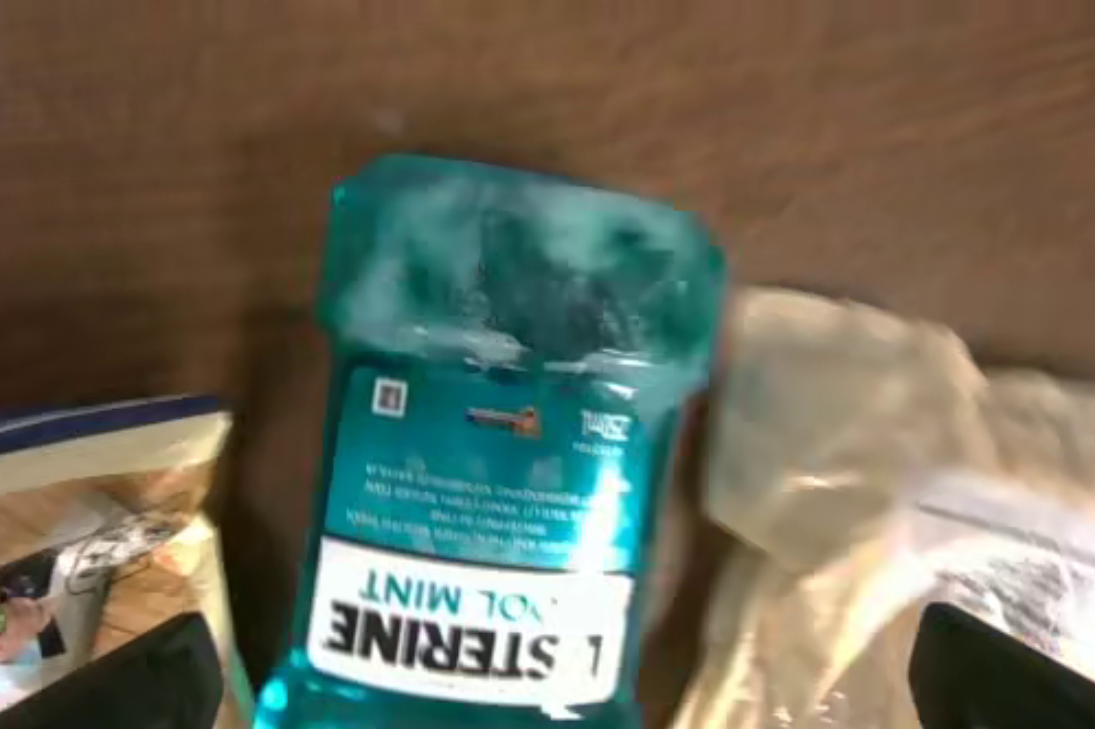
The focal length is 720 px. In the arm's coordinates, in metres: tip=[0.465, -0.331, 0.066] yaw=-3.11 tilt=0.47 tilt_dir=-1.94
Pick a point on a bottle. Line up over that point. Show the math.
Bottle: pixel (492, 484)
Where the gripper would land: (531, 585)
Offset right in the image ≈ -0.006 m
Offset up in the image ≈ 0.018 m
Image right, in the arm's axes = (cos(yaw), sin(yaw)) = (cos(-3.11), sin(-3.11)) = (-1.000, -0.032)
Image up, in the arm's axes = (-sin(yaw), cos(yaw)) = (0.032, -1.000)
Move = offset right × image right + offset up × image up = -0.006 × (-1.000, -0.032) + 0.018 × (0.032, -1.000) = (0.007, -0.018) m
Target = tip + move = (0.465, -0.331) + (0.007, -0.018) = (0.472, -0.349) m
Length of the move = √(0.007² + (-0.018)²) = 0.019 m
Lined up to begin with (within 0.02 m)? 0.019 < 0.02, so yes
